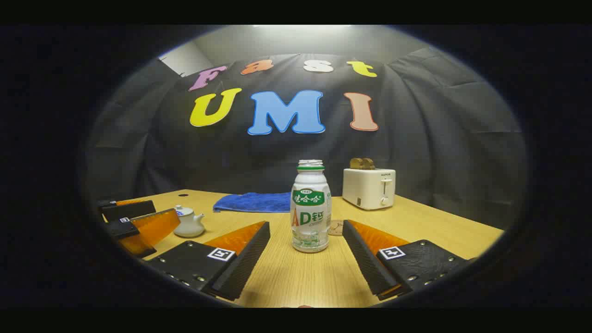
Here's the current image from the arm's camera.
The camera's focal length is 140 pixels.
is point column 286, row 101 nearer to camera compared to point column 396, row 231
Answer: No.
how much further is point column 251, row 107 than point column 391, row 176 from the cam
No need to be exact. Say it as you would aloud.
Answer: One hundred eighty-eight millimetres.
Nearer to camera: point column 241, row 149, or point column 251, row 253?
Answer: Point column 251, row 253.
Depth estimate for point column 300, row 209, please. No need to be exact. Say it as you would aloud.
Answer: Two hundred one millimetres.
